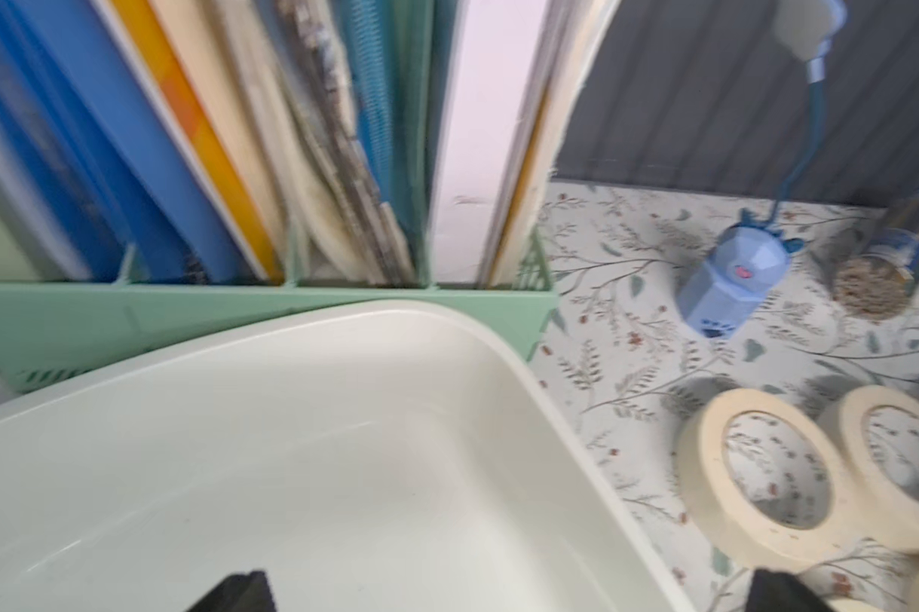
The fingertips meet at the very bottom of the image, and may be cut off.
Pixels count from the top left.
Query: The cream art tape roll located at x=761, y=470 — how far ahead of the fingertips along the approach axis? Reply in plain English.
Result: About 9.2 inches along the axis.
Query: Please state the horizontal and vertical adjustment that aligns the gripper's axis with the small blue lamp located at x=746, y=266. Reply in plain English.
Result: Aligning the claw with the small blue lamp located at x=746, y=266 in the gripper's frame takes 7.7 inches to the right and 2.6 inches down.
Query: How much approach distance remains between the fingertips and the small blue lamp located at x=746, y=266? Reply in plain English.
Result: That'd be 12.5 inches.
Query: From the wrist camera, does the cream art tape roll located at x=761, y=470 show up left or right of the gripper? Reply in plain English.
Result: Right, judging by the image.
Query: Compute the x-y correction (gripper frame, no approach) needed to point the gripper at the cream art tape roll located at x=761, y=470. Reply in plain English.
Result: The gripper should go 7.9 inches to the right and 7.5 inches down.
